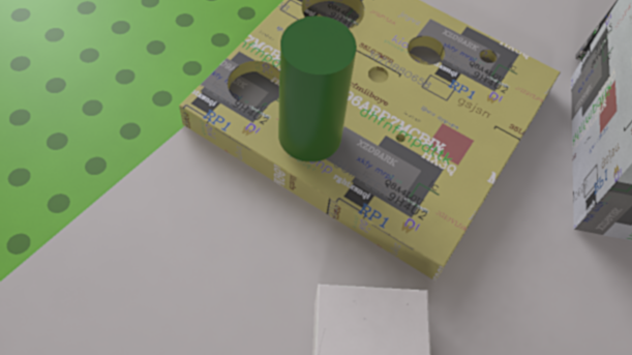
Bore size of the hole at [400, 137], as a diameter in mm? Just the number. 5
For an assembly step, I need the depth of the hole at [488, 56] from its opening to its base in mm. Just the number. 7
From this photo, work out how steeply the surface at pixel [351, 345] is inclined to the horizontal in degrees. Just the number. 0
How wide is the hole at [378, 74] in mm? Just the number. 11
